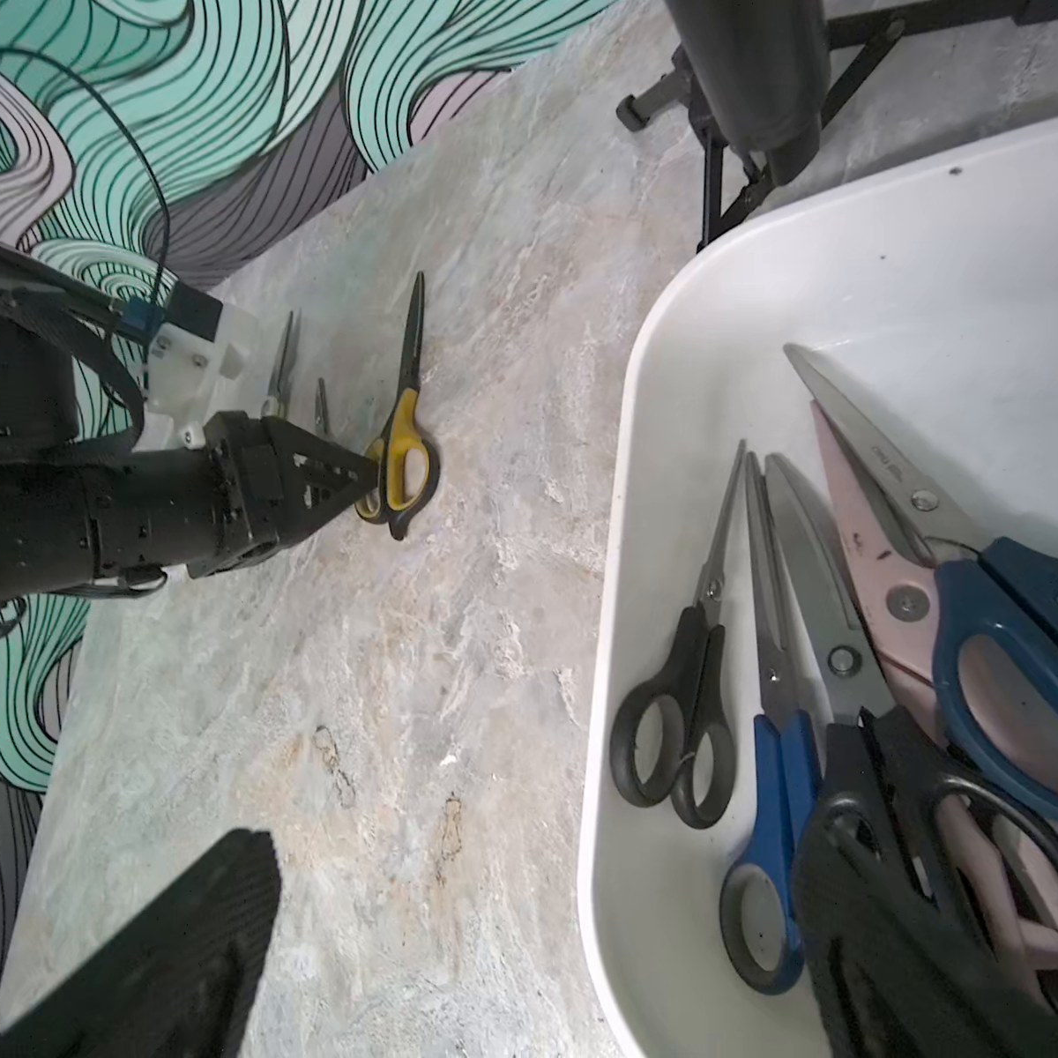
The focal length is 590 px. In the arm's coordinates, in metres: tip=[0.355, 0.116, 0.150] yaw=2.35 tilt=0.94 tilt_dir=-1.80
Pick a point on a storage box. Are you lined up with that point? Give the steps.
Storage box: pixel (1036, 274)
Spot straight below the gripper: (762, 786)
Error right in the picture: about 0.095 m
Error up in the picture: about 0.136 m
Picture right, in the arm's axes = (cos(yaw), sin(yaw)) = (cos(2.35), sin(2.35)) = (-0.703, 0.711)
Picture up, in the arm's axes = (-sin(yaw), cos(yaw)) = (-0.711, -0.703)
Move = error right * picture right + error up * picture up = 0.095 * (-0.703, 0.711) + 0.136 * (-0.711, -0.703) = (-0.163, -0.028) m
Target = tip + move = (0.355, 0.116) + (-0.163, -0.028) = (0.192, 0.088) m
Distance to move = sqrt((-0.163)^2 + (-0.028)^2) = 0.165 m
Lined up (within 0.02 m)? 0.165 >= 0.02, so no
